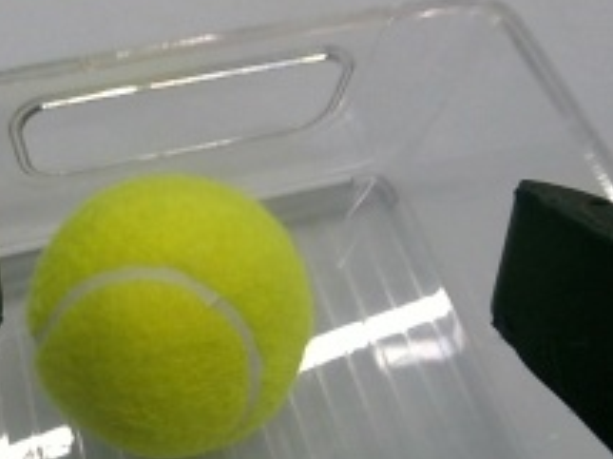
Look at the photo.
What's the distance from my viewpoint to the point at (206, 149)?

approx. 0.205 metres

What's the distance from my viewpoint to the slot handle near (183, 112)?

approx. 0.210 metres

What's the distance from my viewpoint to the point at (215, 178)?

approx. 0.201 metres

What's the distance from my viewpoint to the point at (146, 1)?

approx. 0.242 metres

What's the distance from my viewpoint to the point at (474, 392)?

approx. 0.187 metres

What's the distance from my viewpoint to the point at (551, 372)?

approx. 0.095 metres

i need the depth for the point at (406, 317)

approx. 0.193 metres

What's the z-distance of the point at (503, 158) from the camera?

approx. 0.233 metres

